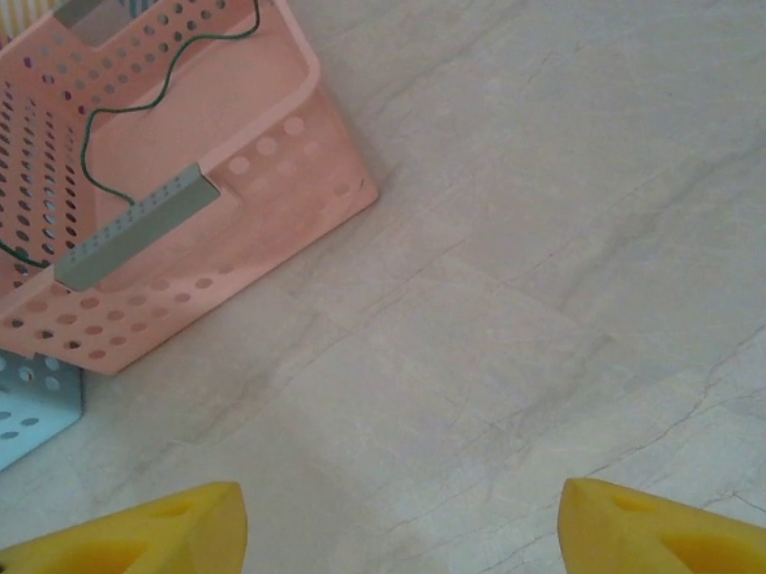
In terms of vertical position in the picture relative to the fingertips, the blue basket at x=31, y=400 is further up.
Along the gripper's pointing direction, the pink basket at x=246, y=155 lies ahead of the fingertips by 15.1cm.
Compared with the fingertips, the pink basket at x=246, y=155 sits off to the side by 6.3cm left.
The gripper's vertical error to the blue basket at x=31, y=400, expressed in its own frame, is 8.6cm down.
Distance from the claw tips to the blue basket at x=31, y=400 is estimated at 25.8cm.
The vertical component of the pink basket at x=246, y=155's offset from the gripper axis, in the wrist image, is 3.8cm up.
